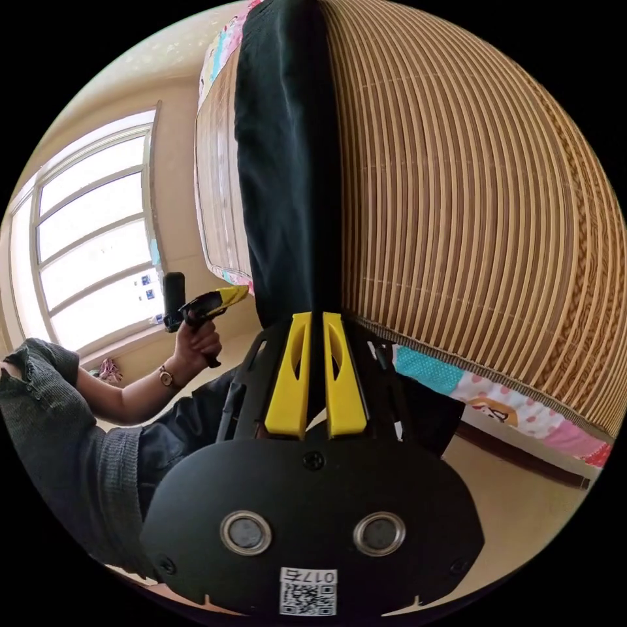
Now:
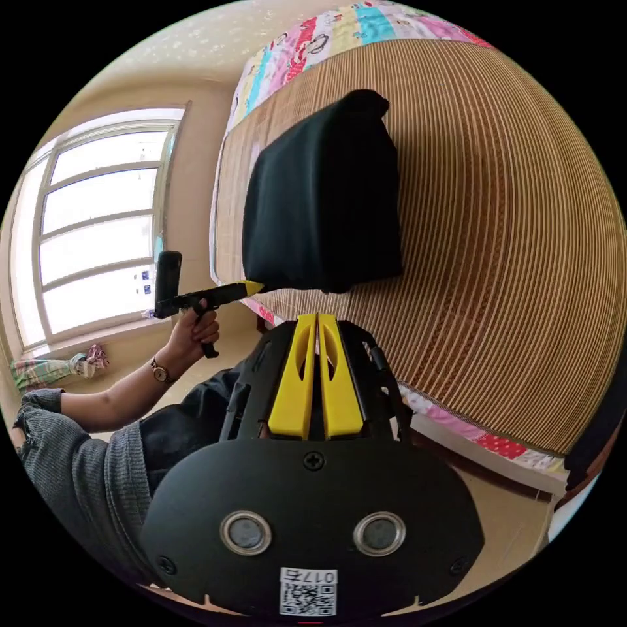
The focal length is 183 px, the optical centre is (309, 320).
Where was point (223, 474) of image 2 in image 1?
on the gripper
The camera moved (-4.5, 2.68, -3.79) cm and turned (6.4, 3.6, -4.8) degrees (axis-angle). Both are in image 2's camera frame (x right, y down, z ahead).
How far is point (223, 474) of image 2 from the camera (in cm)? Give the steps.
Match in image 1: it moves with the camera, so can't triangulate
Depth by eye: about 3.9 cm
